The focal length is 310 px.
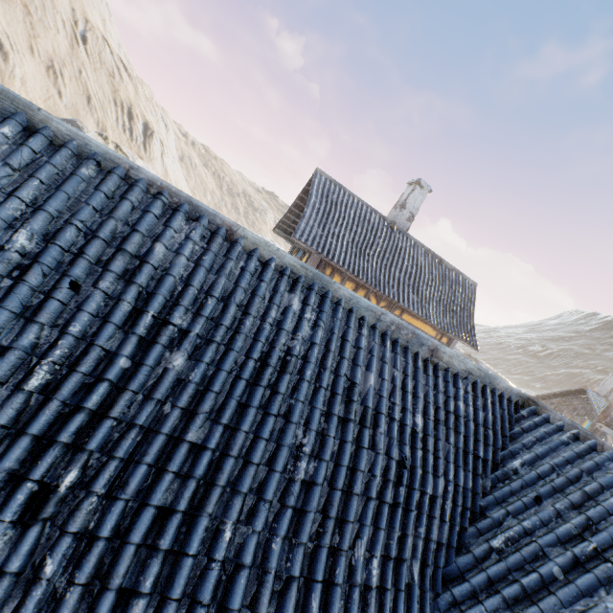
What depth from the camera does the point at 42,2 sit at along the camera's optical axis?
44844mm

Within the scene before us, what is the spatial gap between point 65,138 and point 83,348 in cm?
174

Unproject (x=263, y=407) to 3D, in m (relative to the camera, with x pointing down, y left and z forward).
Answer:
(0.90, 0.38, 2.72)

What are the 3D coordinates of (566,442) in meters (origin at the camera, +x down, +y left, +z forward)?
(1.73, -3.32, 3.91)

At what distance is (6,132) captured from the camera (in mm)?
2312

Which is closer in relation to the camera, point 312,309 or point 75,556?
point 75,556

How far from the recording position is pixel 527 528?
324cm

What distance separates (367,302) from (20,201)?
10.4 ft

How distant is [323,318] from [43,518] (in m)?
2.51

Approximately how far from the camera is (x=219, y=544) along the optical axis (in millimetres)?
2215

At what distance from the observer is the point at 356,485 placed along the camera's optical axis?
2854 millimetres

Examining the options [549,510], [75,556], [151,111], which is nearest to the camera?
[75,556]

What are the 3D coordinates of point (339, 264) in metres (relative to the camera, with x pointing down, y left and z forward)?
(-1.54, -1.22, 11.34)

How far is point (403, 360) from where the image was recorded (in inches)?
148

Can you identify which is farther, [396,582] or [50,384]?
[396,582]

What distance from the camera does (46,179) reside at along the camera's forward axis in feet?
7.75

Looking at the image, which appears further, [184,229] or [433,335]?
[433,335]

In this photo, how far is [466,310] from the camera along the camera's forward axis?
15.0 metres

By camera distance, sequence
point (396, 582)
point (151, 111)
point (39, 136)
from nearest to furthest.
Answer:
point (39, 136) → point (396, 582) → point (151, 111)

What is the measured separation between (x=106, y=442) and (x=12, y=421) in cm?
54

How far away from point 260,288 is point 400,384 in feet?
6.56

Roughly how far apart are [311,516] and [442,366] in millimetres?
2495

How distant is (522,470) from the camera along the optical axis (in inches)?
150
